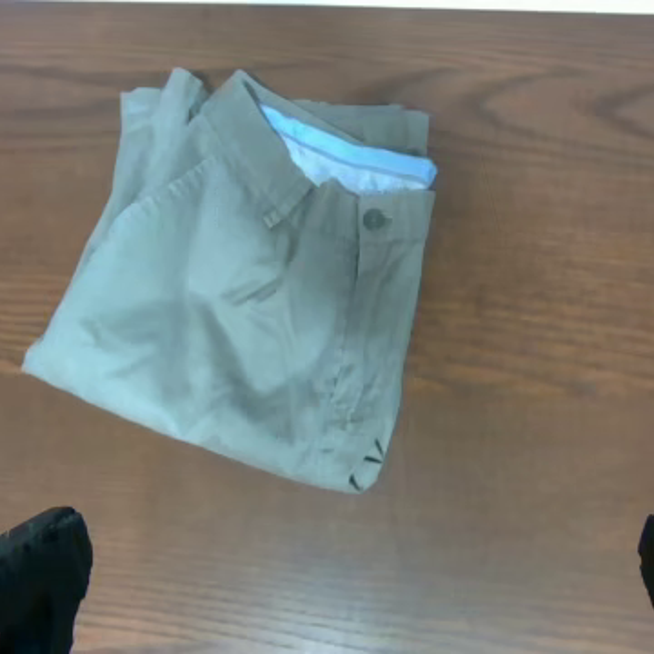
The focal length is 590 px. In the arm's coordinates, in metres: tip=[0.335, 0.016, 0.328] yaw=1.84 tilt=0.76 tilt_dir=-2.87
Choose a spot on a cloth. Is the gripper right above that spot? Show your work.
Cloth: at (227, 335)
Going straight down, the gripper lands at: (364, 515)
Offset right in the picture ≈ -0.101 m
Offset up in the picture ≈ 0.125 m
Picture right, in the arm's axes = (cos(yaw), sin(yaw)) = (cos(1.84), sin(1.84)) = (-0.266, 0.964)
Picture up, in the arm's axes = (-sin(yaw), cos(yaw)) = (-0.964, -0.266)
Move = offset right × picture right + offset up × picture up = -0.101 × (-0.266, 0.964) + 0.125 × (-0.964, -0.266) = (-0.094, -0.131) m
Goal = tip + move = (0.335, 0.016) + (-0.094, -0.131) = (0.241, -0.115) m
Distance to move = √((-0.094)² + (-0.131)²) = 0.161 m
Lined up (within 0.02 m)? 0.161 ≥ 0.02, so no
